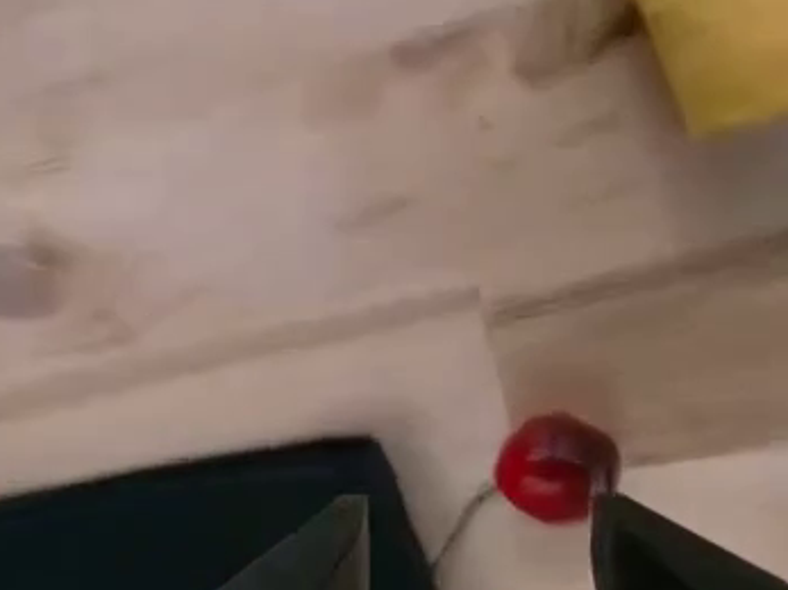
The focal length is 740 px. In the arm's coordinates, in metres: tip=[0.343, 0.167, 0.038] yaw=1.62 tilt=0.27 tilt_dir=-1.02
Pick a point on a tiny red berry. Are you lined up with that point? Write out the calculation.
Tiny red berry: pixel (559, 468)
Where the gripper would land: (520, 416)
Gap right in the picture ≈ 0.008 m
Gap up in the picture ≈ -0.006 m
Picture right, in the arm's axes = (cos(yaw), sin(yaw)) = (cos(1.62), sin(1.62)) = (-0.049, 0.999)
Picture up, in the arm's axes = (-sin(yaw), cos(yaw)) = (-0.999, -0.049)
Move = gap right × picture right + gap up × picture up = 0.008 × (-0.049, 0.999) + (-0.006) × (-0.999, -0.049) = (0.006, 0.008) m
Goal = tip + move = (0.343, 0.167) + (0.006, 0.008) = (0.349, 0.175) m
Distance to move = √(0.006² + 0.008²) = 0.010 m
Lined up (within 0.02 m)? 0.010 < 0.02, so yes
